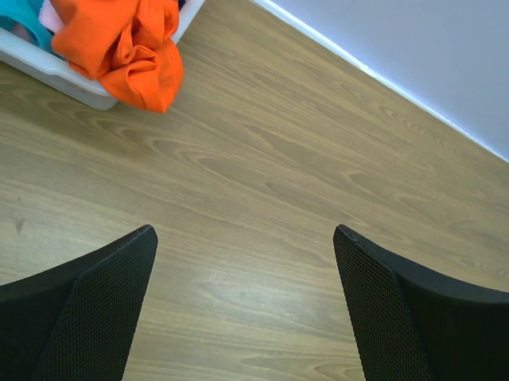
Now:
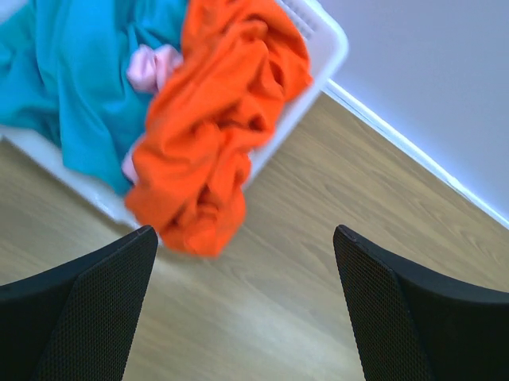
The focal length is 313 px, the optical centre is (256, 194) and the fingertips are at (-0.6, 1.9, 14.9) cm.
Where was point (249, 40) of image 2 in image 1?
out of view
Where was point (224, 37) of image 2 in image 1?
out of view
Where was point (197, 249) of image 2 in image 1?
[143, 94]
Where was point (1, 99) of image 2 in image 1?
out of view
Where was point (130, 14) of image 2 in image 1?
out of view
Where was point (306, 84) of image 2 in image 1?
out of view
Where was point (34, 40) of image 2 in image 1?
out of view
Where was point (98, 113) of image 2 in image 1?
out of view
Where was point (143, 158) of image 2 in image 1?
out of view
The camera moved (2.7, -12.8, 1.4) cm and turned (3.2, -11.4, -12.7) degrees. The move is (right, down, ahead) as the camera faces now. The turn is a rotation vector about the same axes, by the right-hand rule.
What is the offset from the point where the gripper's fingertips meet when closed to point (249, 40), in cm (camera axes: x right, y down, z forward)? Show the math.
Same point in image 1: out of view, so can't triangulate
Depth by eye ≈ 25.6 cm
Right of the camera ≈ -0.6 cm
Down from the camera ≈ -12.8 cm
From the fingertips = (right, down, depth) − fingertips = (-0.6, -12.8, 25.6) − (-0.6, 1.9, 14.9) = (0.0, -14.7, 10.7) cm
Between the fingers? no
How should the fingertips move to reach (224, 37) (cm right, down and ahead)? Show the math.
Same point in image 1: out of view, so can't triangulate
Depth by eye ≈ 24.2 cm
Right of the camera ≈ -2.5 cm
Down from the camera ≈ -12.3 cm
From the fingertips = (right, down, depth) − fingertips = (-2.5, -12.3, 24.2) − (-0.6, 1.9, 14.9) = (-1.9, -14.2, 9.3) cm
Between the fingers? no
